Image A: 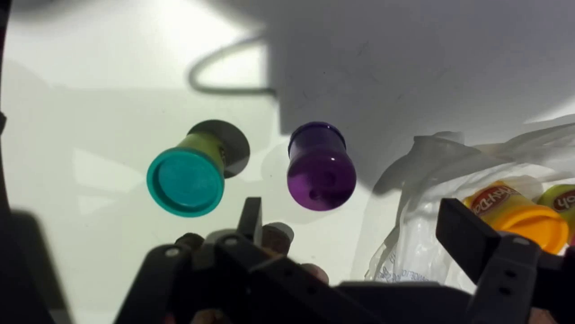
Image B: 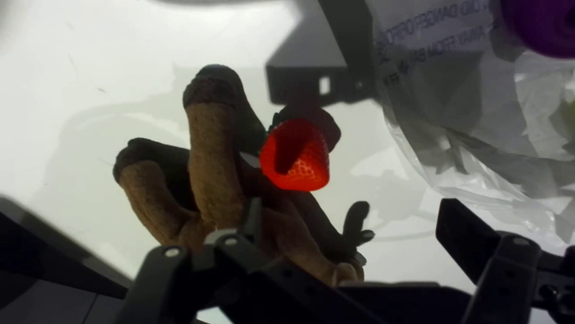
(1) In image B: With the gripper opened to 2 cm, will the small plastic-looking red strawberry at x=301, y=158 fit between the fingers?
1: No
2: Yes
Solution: 1: No
